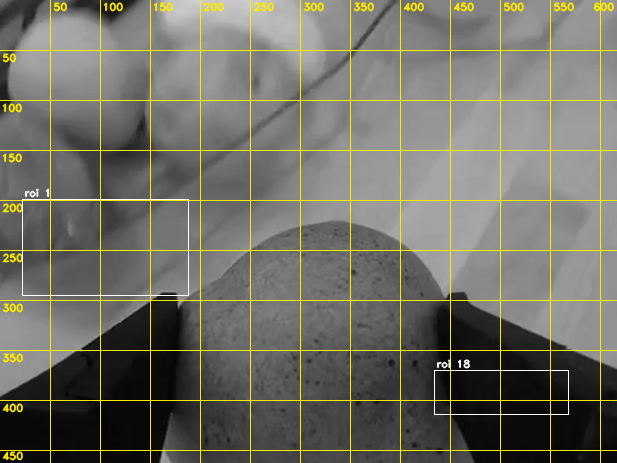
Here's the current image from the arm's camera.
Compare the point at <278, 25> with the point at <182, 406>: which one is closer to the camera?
Should be the point at <182, 406>.
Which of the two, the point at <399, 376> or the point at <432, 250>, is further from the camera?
The point at <432, 250>, by depth.
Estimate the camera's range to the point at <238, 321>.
It's 9.0 cm away.
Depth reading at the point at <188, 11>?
Somewhere near 26.9 cm.
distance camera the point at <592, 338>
It's roughly 26.4 cm from the lens.
